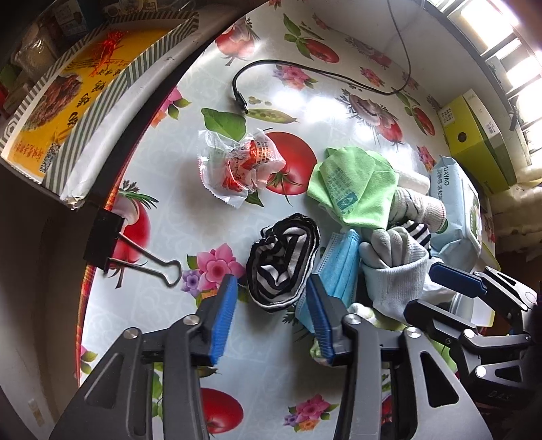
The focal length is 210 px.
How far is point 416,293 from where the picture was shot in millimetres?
133

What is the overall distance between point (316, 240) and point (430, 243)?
184 millimetres

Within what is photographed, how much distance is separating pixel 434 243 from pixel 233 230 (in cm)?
24.1

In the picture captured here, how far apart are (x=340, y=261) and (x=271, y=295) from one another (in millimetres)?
58

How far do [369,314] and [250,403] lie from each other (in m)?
0.136

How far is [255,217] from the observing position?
0.175 m

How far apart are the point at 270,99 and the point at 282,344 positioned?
0.248 m

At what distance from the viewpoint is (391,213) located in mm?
179

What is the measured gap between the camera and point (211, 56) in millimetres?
167

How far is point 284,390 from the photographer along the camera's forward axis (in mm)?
152

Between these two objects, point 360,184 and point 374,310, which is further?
point 360,184

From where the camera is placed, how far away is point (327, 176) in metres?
0.185

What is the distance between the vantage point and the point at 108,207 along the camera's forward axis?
14.4 centimetres

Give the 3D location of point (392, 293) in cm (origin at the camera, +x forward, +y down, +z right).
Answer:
(13.5, 5.1, 9.5)

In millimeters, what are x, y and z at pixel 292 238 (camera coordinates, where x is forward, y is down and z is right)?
(144, 8, 16)

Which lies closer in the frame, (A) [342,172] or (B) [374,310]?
(B) [374,310]

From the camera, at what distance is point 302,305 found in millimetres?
160

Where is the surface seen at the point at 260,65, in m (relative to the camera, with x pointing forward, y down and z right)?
(0.207, -0.207, -0.012)

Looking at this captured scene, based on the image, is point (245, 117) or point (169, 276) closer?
point (169, 276)

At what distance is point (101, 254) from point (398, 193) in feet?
0.922

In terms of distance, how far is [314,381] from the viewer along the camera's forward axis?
16.0 cm
